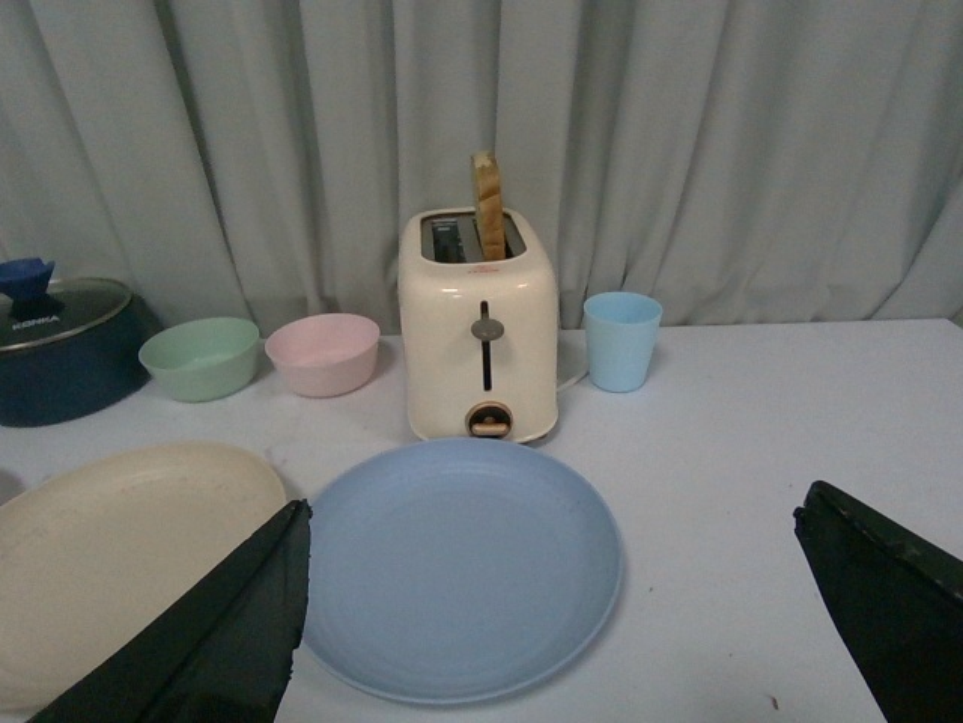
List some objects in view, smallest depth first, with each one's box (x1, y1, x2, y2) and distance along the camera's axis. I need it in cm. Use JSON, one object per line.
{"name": "blue plate", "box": [304, 438, 623, 703], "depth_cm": 41.6}
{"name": "beige plate", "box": [0, 443, 286, 709], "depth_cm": 43.2}
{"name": "cream toaster", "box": [399, 208, 558, 443], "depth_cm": 44.7}
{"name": "bread slice", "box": [471, 152, 506, 261], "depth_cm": 51.5}
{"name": "dark blue pot", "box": [0, 280, 159, 428], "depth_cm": 56.9}
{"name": "light blue cup", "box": [584, 291, 662, 392], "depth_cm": 56.9}
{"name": "gray curtain", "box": [0, 0, 963, 334], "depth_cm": 60.8}
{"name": "pink bowl", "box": [265, 313, 381, 398], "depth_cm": 67.9}
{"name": "green bowl", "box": [138, 318, 260, 402], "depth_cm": 68.0}

